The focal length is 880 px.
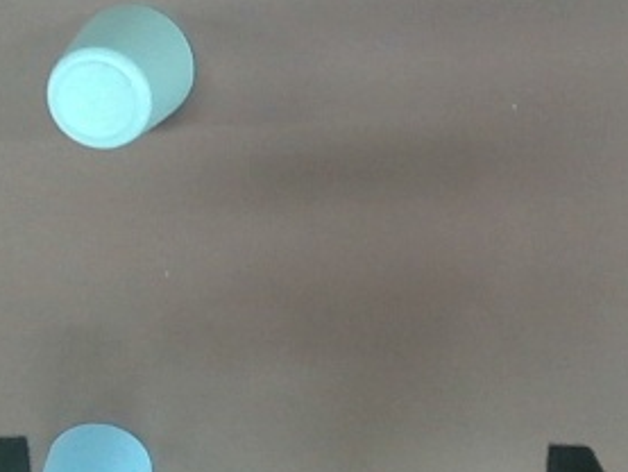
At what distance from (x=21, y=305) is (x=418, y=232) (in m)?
0.275

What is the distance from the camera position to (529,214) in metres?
0.573

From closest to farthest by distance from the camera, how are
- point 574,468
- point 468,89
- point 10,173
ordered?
point 574,468
point 468,89
point 10,173

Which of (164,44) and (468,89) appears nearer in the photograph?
(164,44)

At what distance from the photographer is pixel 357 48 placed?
20.94 inches

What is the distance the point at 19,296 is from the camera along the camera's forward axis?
61.3 centimetres

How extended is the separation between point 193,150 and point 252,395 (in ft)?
0.612

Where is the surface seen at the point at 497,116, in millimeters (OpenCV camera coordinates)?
(116, -76, 546)

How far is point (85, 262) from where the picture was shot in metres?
0.600

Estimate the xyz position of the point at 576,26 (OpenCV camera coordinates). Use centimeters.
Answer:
(16.1, -12.8, 52.0)

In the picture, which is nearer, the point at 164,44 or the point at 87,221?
the point at 164,44

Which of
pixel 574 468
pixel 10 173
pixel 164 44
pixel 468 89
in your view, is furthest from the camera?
pixel 10 173

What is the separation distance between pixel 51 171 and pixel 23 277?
8.1 centimetres

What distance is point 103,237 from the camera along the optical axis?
592mm

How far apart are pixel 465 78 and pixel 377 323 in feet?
0.594

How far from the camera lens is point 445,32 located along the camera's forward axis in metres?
0.525

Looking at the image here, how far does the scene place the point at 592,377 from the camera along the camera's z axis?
62.3cm

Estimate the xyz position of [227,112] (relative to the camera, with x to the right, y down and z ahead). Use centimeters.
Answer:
(-5.4, -7.9, 55.2)

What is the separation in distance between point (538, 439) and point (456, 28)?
0.309m

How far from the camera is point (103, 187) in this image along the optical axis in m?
0.577

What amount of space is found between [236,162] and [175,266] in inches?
3.41

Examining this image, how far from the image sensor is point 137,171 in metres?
0.572

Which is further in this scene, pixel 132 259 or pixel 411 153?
pixel 132 259
